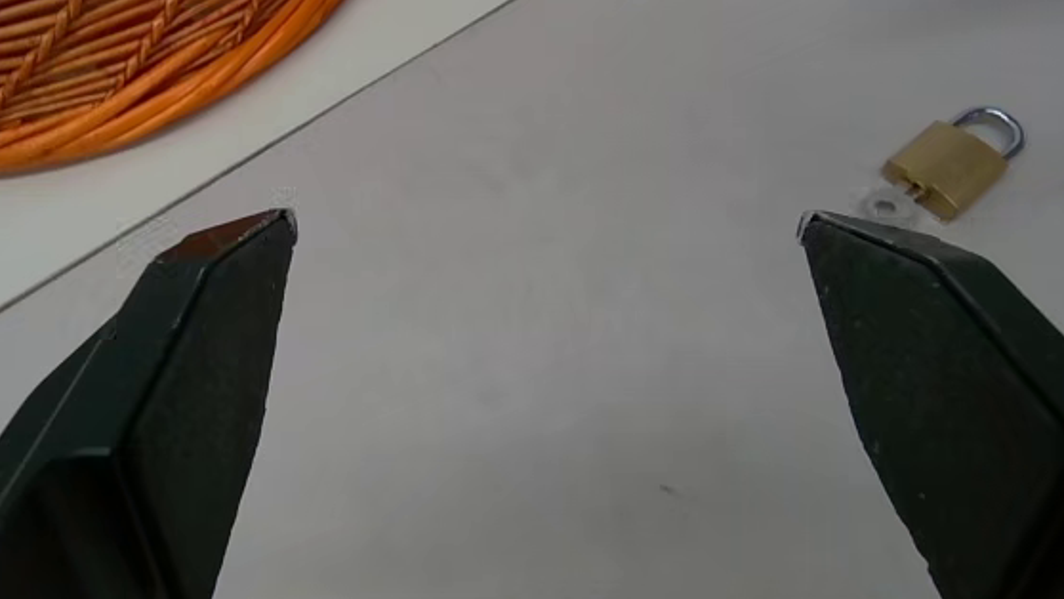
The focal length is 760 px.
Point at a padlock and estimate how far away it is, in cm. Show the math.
Position in the image: (948, 165)
Edges: (930, 126), (987, 189)
Apparent size = sqrt((987 - 930)**2 + (189 - 126)**2) = 85 px
Physical size ~ 2.4 cm
Distance = focal length * physical size / apparent size = 760 * 2.4 / 85 = 21.5 cm
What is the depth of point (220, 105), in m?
0.28
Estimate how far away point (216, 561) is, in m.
0.07
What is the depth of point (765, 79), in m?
0.25
